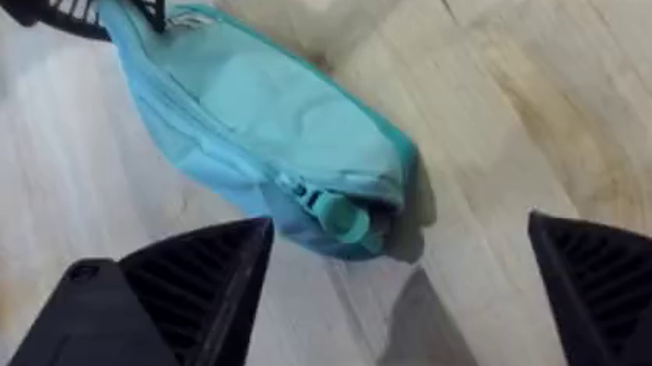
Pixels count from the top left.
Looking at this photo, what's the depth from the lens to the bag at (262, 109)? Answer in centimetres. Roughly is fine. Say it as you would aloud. Twenty-nine centimetres
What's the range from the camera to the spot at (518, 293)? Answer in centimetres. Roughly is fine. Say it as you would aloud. Twenty-eight centimetres
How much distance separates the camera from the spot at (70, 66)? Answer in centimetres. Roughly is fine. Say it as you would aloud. Forty-eight centimetres
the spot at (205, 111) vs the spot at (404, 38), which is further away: The spot at (404, 38)
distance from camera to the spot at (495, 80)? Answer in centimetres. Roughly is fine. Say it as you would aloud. Thirty centimetres
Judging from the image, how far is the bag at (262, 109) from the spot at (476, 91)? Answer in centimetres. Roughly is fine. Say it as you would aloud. Twelve centimetres
